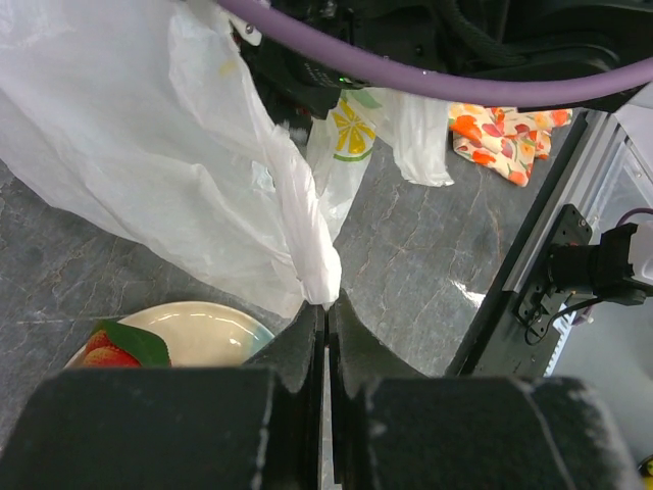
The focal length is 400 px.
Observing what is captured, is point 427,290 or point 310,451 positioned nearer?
point 310,451

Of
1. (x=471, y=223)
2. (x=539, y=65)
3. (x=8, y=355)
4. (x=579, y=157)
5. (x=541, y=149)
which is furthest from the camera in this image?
(x=579, y=157)

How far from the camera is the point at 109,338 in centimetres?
24.3

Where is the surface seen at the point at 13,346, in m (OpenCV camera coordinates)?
(-0.236, 0.074, 0.293)

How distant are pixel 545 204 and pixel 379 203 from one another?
28.9cm

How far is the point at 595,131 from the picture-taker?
2.097ft

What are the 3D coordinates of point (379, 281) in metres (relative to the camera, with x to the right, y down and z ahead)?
(0.051, 0.038, 0.439)

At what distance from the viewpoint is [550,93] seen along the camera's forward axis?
0.437 ft

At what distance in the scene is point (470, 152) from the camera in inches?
19.51

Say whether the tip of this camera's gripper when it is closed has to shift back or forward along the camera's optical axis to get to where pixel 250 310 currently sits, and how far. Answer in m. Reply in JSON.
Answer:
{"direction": "forward", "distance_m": 0.223}

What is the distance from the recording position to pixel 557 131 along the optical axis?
0.591 meters

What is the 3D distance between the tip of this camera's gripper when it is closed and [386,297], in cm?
30.1

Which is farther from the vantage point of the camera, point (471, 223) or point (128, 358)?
point (471, 223)

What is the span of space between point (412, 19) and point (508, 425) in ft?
0.615

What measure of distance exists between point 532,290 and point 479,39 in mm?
452

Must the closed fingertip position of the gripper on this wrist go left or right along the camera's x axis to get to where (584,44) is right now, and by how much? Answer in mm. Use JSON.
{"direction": "right", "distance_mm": 95}

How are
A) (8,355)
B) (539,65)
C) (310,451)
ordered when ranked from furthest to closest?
(8,355)
(539,65)
(310,451)

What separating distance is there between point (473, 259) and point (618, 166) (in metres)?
0.366

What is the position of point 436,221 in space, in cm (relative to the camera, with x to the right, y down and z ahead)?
(12.4, -3.0, 48.0)

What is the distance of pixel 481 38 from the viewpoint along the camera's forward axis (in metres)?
0.161

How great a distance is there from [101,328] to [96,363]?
0.125 ft

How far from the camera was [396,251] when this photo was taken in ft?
1.482

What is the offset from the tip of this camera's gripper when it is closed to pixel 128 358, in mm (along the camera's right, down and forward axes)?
(-117, 47, 82)

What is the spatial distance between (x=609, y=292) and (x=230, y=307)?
0.436m

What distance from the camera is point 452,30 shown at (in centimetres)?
16.8

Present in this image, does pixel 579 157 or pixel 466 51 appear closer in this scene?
pixel 466 51

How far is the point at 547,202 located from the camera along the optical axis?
579 mm
